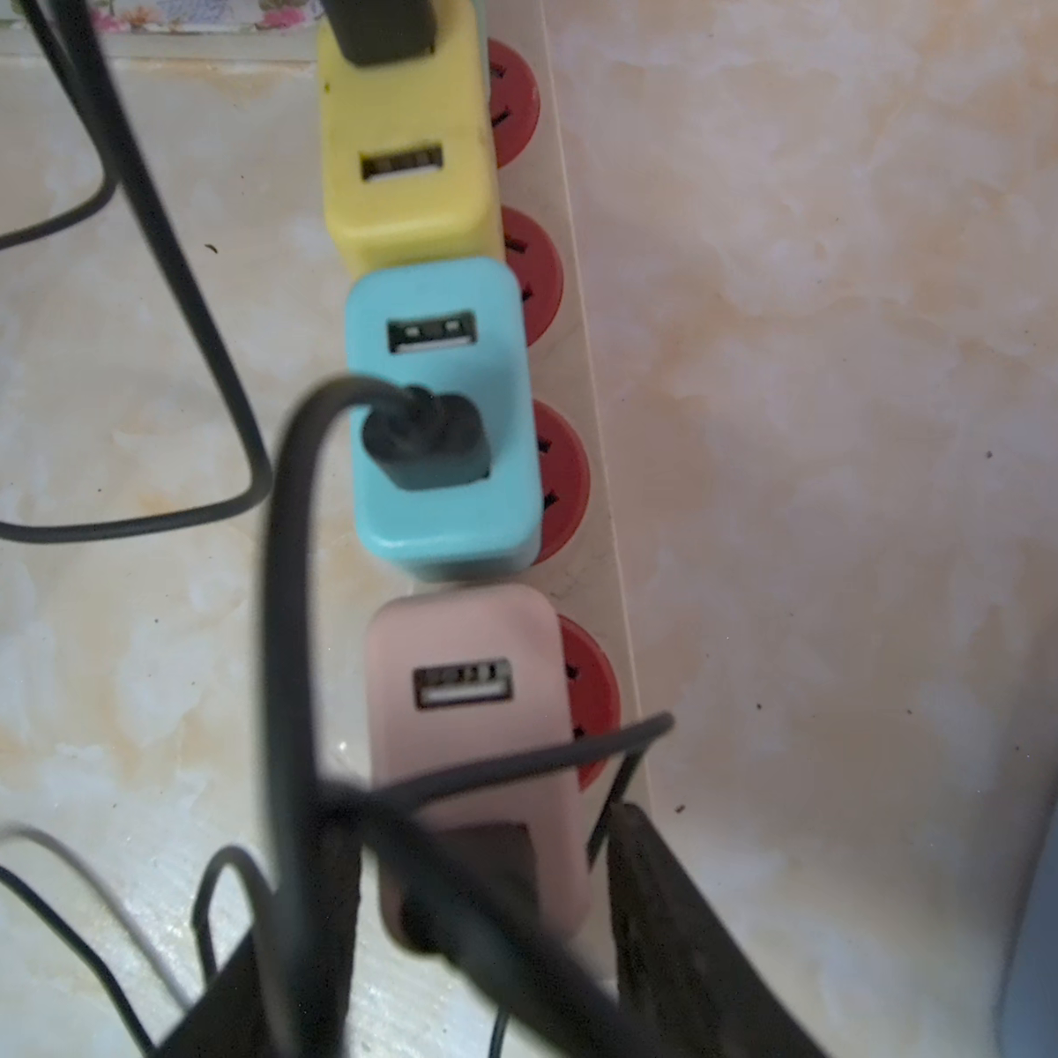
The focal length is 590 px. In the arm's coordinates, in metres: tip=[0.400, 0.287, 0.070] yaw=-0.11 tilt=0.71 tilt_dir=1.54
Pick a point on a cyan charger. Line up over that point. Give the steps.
Cyan charger: pixel (444, 523)
Going straight down, the gripper lands at: (500, 783)
Gap right in the picture ≈ -0.004 m
Gap up in the picture ≈ 0.044 m
Picture right, in the arm's axes = (cos(yaw), sin(yaw)) = (cos(-0.11), sin(-0.11)) = (0.994, -0.110)
Picture up, in the arm's axes = (-sin(yaw), cos(yaw)) = (0.110, 0.994)
Move = gap right × picture right + gap up × picture up = -0.004 × (0.994, -0.110) + 0.044 × (0.110, 0.994) = (0.001, 0.044) m
New position = tip + move = (0.400, 0.287) + (0.001, 0.044) = (0.401, 0.331) m
Distance to move = √(0.001² + 0.044²) = 0.044 m
Lined up to begin with (within 0.02 m)? 0.044 ≥ 0.02, so no
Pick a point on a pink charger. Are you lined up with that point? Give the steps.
Pink charger: pixel (465, 733)
Going straight down, the gripper lands at: (500, 783)
Gap right in the picture ≈ -0.001 m
Gap up in the picture ≈ 0.019 m
Picture right, in the arm's axes = (cos(yaw), sin(yaw)) = (cos(-0.11), sin(-0.11)) = (0.994, -0.110)
Picture up, in the arm's axes = (-sin(yaw), cos(yaw)) = (0.110, 0.994)
Move = gap right × picture right + gap up × picture up = -0.001 × (0.994, -0.110) + 0.019 × (0.110, 0.994) = (0.001, 0.019) m
New position = tip + move = (0.400, 0.287) + (0.001, 0.019) = (0.401, 0.306) m
Distance to move = √(0.001² + 0.019²) = 0.019 m
Lined up (within 0.02 m)? 0.019 < 0.02, so yes
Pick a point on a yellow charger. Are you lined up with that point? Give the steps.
Yellow charger: pixel (409, 212)
Going straight down, the gripper lands at: (500, 783)
Gap right in the picture ≈ -0.010 m
Gap up in the picture ≈ 0.087 m
Picture right, in the arm's axes = (cos(yaw), sin(yaw)) = (cos(-0.11), sin(-0.11)) = (0.994, -0.110)
Picture up, in the arm's axes = (-sin(yaw), cos(yaw)) = (0.110, 0.994)
Move = gap right × picture right + gap up × picture up = -0.010 × (0.994, -0.110) + 0.087 × (0.110, 0.994) = (0.000, 0.088) m
New position = tip + move = (0.400, 0.287) + (0.000, 0.088) = (0.400, 0.375) m
Distance to move = √(0.000² + 0.088²) = 0.088 m
Lined up (within 0.02 m)? 0.088 ≥ 0.02, so no
